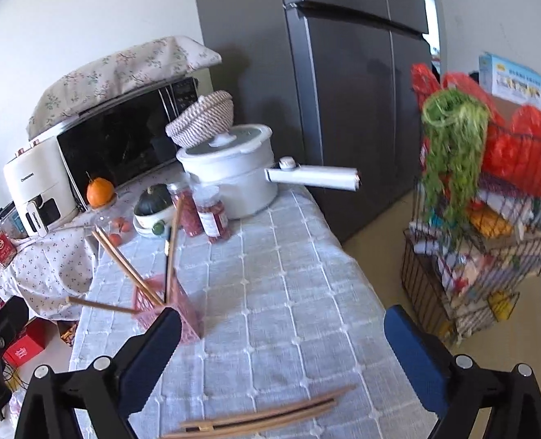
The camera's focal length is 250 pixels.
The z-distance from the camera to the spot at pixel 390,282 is 0.741 metres.
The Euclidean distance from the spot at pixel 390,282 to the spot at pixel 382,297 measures 0.068 metres.
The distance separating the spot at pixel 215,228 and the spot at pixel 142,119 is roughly 0.421 metres.
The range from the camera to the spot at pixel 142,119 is 0.631 metres.
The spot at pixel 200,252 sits 0.542 metres from the camera.
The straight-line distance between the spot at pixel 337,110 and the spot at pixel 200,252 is 0.511 metres.
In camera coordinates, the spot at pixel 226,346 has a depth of 0.345 metres.
